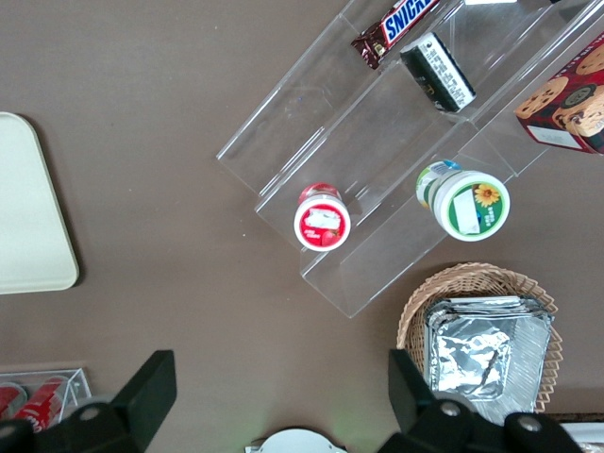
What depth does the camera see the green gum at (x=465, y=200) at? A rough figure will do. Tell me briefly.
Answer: The camera is 28 cm from the green gum at (x=465, y=200).
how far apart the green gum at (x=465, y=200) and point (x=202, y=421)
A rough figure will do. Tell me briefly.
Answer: About 62 cm apart.
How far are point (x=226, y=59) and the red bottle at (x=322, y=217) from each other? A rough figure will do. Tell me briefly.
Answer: It comes to 26 cm.
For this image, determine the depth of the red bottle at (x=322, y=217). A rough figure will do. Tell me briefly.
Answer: Around 35 cm.
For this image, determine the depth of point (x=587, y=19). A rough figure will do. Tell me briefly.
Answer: It's about 32 cm away.
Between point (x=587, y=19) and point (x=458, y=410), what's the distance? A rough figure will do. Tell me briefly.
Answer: ~38 cm
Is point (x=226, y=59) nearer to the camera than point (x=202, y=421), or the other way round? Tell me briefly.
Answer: point (x=226, y=59)
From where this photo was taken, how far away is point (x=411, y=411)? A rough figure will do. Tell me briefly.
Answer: Approximately 11 cm.
